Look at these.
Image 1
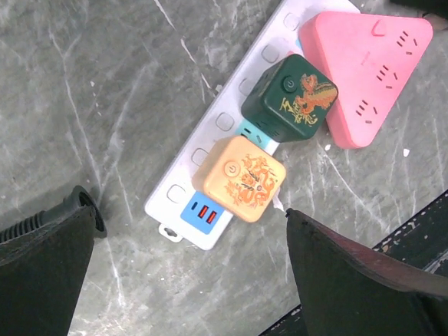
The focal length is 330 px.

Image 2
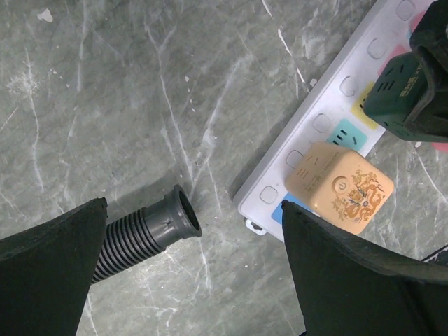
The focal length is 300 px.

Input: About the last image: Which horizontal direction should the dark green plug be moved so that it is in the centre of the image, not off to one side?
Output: Left
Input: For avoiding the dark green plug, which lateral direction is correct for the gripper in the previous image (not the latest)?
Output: Left
